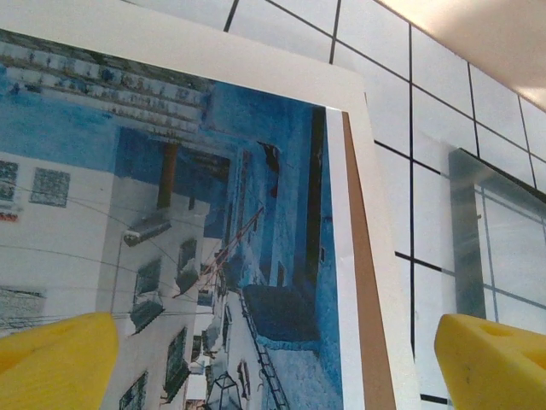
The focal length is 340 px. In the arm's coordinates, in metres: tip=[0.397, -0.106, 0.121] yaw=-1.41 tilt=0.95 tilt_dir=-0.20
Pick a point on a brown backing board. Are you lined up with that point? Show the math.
Brown backing board: at (363, 283)
Spot straight below the gripper: (186, 340)
Offset right in the image ≈ 0.123 m
Offset up in the image ≈ 0.041 m
Image right, in the arm's axes = (cos(yaw), sin(yaw)) = (cos(-1.41), sin(-1.41)) = (0.160, -0.987)
Image up, in the arm's axes = (-sin(yaw), cos(yaw)) = (0.987, 0.160)
Move = offset right × image right + offset up × image up = 0.123 × (0.160, -0.987) + 0.041 × (0.987, 0.160) = (0.060, -0.115) m
New position = tip + move = (0.397, -0.106) + (0.060, -0.115) = (0.457, -0.221) m
Distance to move = √(0.060² + (-0.115)²) = 0.130 m
Lined up (within 0.02 m)? 0.130 ≥ 0.02, so no
